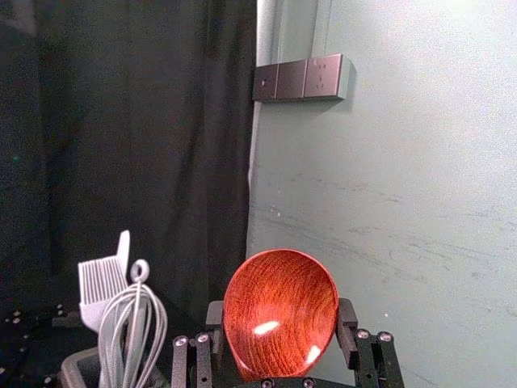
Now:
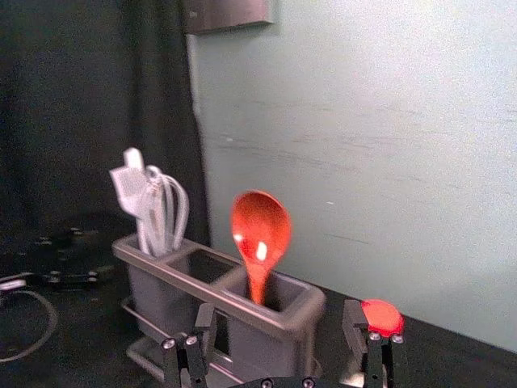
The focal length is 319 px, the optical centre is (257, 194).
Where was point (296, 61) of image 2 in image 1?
[367, 141]
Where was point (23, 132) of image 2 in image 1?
[70, 176]
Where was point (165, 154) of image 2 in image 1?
[207, 219]
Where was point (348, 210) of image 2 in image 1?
[411, 332]
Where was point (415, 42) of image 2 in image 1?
out of view
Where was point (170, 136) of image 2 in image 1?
[217, 200]
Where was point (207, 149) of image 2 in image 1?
[253, 219]
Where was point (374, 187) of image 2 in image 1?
[451, 311]
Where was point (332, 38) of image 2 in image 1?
[413, 122]
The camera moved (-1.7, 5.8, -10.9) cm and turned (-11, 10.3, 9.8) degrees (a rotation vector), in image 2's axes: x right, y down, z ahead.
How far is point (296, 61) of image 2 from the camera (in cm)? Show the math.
In image 1: (367, 141)
Lens distortion: small
Corrected for the turn = (367, 141) rotated by (11, -10.3, -9.8) degrees = (295, 65)
Disparity in y = 65 - 61 = 4 px, too small to triangulate
Estimated depth ≈ 76.9 cm
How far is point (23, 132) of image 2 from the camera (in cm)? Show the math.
In image 1: (70, 176)
Lens distortion: small
Corrected for the turn = (70, 176) rotated by (11, -10.3, -9.8) degrees = (-29, 150)
Disparity in x = -29 - 23 = -52 px
Pixels from centre = -29 - 257 = -286 px
Depth = (focal length · move right - pixels from centre · move ahead) / disparity = (319 · (-1.7) - (-286) · (-10.9)) / (-52) = (-542.3 - 3117.4) / (-52) = -3659.7 / (-52) = 70.4 cm
